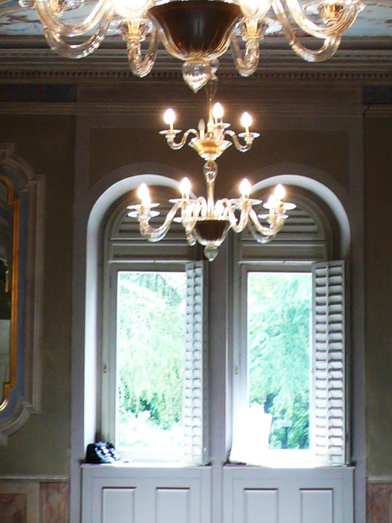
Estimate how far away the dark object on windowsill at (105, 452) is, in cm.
794.9
